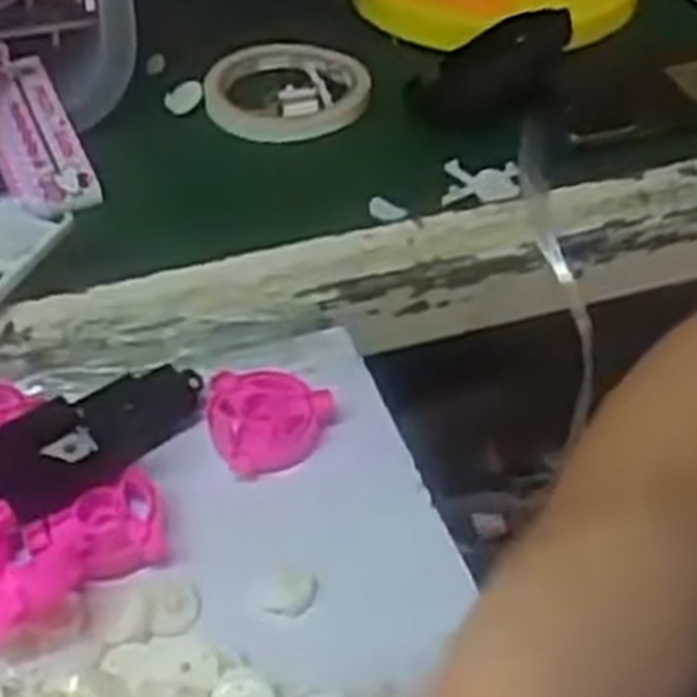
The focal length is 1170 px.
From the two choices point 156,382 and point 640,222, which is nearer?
point 156,382

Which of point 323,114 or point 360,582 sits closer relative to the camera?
point 360,582

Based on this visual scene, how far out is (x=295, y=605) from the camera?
44.7cm

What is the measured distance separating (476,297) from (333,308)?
0.076 metres

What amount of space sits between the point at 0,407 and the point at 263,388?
115 millimetres

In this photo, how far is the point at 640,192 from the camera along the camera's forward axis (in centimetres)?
62.2

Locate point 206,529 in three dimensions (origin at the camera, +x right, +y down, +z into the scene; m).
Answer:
(-0.058, 0.075, 0.475)

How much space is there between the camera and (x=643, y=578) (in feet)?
1.026

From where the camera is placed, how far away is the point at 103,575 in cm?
45.3

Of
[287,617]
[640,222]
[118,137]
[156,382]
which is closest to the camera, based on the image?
[287,617]

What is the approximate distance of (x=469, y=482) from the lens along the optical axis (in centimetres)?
78.3

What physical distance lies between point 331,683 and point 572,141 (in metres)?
0.376

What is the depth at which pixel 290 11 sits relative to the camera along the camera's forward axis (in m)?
0.892

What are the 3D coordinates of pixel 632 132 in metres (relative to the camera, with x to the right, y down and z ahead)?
(0.162, -0.123, 0.674)

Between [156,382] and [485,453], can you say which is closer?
[156,382]

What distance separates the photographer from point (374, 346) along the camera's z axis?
23.37 inches

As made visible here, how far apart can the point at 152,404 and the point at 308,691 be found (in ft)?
0.493

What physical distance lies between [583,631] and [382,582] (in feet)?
0.554

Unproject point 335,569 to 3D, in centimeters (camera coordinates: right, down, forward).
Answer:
(-0.5, 8.8, 45.8)

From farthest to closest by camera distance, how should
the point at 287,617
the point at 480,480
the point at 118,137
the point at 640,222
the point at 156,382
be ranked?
1. the point at 480,480
2. the point at 118,137
3. the point at 640,222
4. the point at 156,382
5. the point at 287,617

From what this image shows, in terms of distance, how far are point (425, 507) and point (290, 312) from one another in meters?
0.129

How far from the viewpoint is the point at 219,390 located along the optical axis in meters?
0.516

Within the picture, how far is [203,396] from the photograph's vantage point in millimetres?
513
